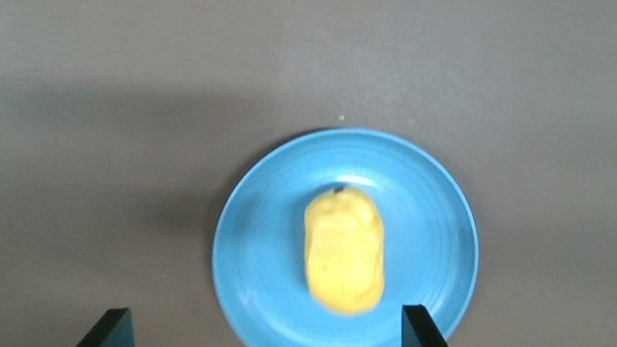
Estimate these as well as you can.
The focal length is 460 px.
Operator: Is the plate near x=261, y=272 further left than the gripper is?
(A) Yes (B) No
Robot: A
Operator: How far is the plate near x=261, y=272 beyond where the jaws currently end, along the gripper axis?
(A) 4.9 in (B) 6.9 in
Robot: B
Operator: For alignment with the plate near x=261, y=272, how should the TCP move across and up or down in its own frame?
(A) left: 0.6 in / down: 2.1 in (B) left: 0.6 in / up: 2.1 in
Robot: A
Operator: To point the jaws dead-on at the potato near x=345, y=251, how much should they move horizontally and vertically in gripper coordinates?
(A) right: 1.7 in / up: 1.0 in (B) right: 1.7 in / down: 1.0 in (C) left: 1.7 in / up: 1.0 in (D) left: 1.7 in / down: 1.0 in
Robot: B
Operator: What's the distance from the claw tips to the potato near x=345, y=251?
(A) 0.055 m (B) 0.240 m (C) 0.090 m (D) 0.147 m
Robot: D
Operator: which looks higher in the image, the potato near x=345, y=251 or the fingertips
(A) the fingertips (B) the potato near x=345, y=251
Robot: B
